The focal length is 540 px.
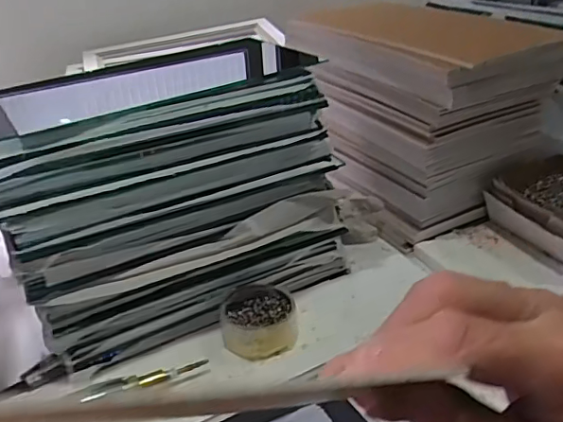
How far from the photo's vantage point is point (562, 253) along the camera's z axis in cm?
71.4

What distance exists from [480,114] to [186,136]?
0.383m

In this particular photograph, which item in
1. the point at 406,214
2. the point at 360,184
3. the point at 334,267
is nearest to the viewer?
the point at 334,267

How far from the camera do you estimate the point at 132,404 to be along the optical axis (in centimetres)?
53.0

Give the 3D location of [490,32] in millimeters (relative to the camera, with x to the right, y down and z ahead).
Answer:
(340, -291, 910)

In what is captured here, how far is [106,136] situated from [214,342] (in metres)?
0.256

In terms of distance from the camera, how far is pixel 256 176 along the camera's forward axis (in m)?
0.616

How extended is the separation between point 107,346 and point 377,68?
498 mm

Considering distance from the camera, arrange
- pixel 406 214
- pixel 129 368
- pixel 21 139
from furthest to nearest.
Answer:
pixel 406 214 → pixel 129 368 → pixel 21 139

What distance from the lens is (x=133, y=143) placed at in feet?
1.779

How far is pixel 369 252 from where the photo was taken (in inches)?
32.00

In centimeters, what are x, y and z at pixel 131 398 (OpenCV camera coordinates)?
(-14.9, 18.8, 53.3)

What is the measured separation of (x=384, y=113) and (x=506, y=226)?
9.30 inches

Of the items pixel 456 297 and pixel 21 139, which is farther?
pixel 21 139

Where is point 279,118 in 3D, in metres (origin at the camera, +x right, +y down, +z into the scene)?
(-0.002, -0.104, 0.611)

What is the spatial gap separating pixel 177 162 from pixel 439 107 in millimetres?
321

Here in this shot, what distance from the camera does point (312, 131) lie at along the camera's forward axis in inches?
24.56

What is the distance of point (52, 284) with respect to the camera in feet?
1.699

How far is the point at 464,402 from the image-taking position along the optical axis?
200mm

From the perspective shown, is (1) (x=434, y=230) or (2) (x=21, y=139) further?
(1) (x=434, y=230)

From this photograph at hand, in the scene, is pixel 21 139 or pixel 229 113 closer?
pixel 21 139

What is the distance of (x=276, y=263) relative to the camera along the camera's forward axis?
64.4cm

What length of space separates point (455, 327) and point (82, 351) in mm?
480
